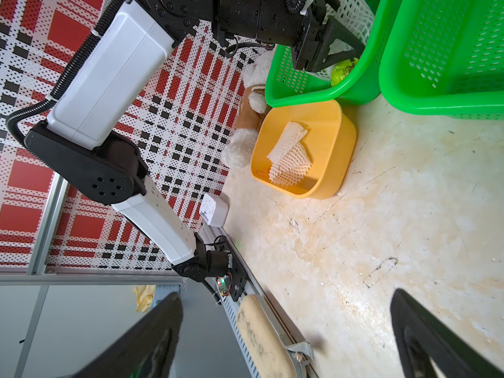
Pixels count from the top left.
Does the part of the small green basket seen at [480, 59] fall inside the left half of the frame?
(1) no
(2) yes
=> (1)
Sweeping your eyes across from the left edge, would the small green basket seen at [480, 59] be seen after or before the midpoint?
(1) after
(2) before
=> (1)
